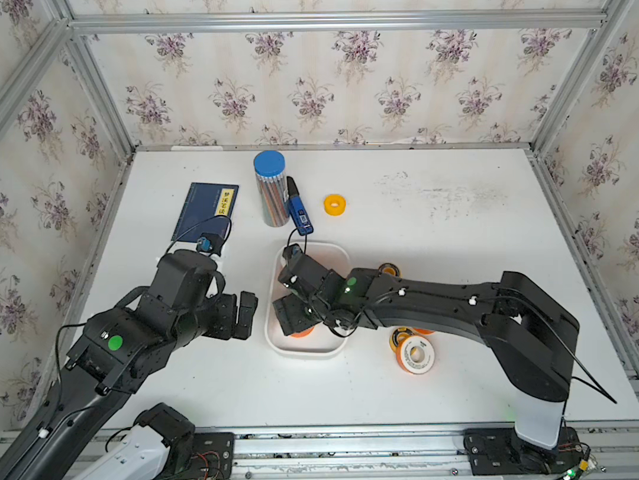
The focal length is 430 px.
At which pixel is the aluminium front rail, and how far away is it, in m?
(382, 457), 0.762 m
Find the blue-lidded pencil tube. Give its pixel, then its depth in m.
(270, 166), 0.935 m
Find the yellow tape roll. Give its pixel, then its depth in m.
(335, 205), 1.098 m
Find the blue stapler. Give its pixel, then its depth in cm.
(303, 224), 102.8 cm
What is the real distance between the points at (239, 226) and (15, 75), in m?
0.546
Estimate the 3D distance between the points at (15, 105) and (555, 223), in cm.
119.8
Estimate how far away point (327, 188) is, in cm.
113.5
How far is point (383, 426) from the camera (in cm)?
78.1
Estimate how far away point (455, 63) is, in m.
1.090
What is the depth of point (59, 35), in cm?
89.9
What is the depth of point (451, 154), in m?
1.240
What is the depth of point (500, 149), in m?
1.253
